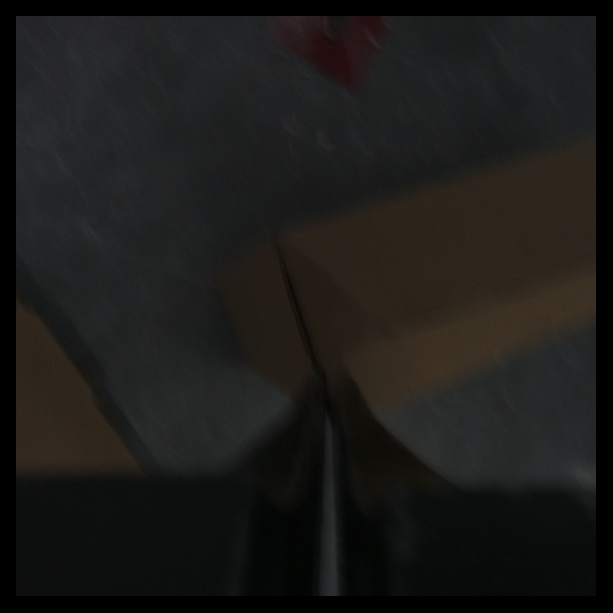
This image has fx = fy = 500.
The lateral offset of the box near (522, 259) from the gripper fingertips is 2.4 in to the right.
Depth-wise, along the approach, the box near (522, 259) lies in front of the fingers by 1.5 in.
